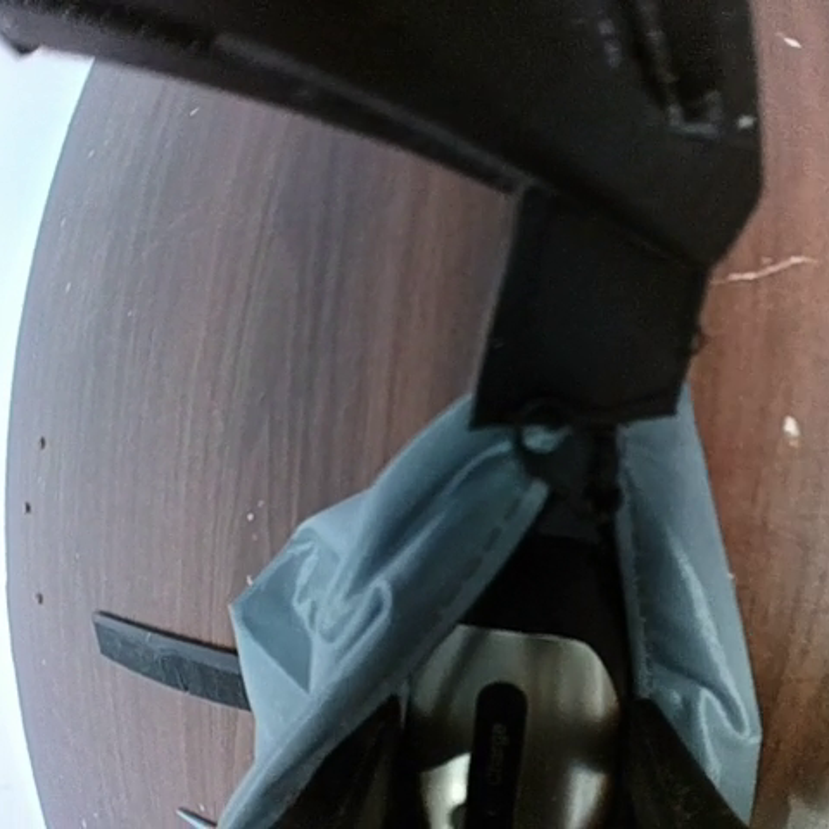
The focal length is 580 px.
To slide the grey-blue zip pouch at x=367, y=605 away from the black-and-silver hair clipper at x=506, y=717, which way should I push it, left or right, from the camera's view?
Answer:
left
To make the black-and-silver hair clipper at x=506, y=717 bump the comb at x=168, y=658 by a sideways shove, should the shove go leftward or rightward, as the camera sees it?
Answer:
leftward
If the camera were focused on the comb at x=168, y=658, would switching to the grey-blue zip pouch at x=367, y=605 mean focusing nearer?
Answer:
yes
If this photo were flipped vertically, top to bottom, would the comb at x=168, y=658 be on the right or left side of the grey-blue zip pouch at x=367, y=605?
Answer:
left
